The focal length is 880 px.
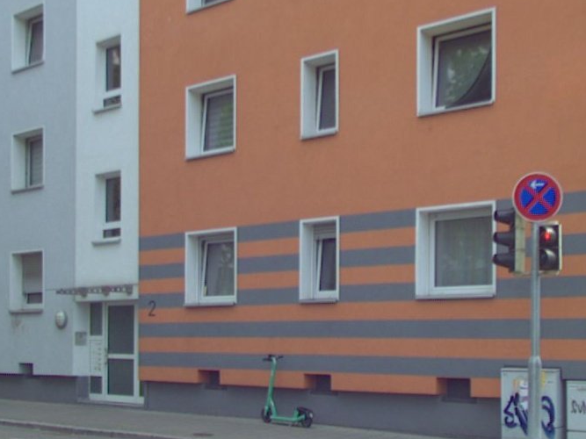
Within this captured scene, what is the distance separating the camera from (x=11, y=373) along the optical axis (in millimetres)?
19738

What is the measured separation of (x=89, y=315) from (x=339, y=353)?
7.01 metres

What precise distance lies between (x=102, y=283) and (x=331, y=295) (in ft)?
18.6

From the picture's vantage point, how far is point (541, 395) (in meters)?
12.1

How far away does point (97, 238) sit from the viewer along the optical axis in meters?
18.6

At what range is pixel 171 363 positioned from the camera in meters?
16.7

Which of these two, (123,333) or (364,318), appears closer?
(364,318)

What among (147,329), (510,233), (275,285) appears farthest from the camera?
(147,329)

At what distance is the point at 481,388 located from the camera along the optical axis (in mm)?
12767

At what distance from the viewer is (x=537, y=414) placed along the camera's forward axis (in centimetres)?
1207

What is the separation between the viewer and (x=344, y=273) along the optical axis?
14.4 m

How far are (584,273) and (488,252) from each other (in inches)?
67.5

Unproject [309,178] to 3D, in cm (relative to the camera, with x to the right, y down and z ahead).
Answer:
(27, -65, 1508)

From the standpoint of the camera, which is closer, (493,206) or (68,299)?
(493,206)

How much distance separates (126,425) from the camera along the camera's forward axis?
1529 centimetres

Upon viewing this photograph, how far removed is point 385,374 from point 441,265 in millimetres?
1915

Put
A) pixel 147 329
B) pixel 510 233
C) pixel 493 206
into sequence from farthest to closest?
pixel 147 329
pixel 493 206
pixel 510 233

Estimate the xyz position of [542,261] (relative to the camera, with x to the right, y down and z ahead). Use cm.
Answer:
(345, 58, 1244)

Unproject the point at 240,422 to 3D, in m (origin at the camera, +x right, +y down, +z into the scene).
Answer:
(-0.93, 3.52, 15.30)

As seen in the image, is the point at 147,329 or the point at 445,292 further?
the point at 147,329

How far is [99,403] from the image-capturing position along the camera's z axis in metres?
18.5

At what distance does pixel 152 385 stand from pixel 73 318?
107 inches

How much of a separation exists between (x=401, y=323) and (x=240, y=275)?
3.39m
